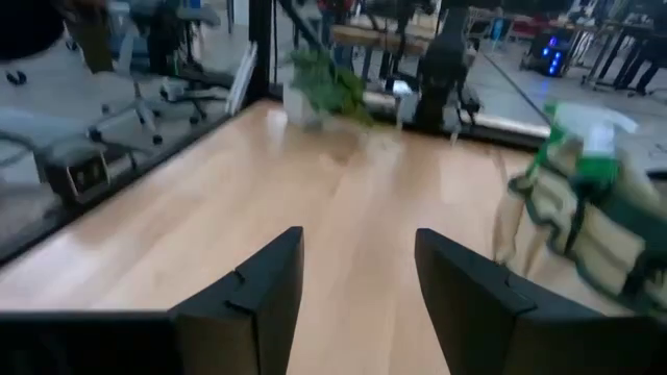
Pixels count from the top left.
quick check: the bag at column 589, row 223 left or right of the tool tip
right
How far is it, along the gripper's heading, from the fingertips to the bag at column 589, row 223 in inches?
4.6 in
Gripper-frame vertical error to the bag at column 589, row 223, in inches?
down 2.0 in
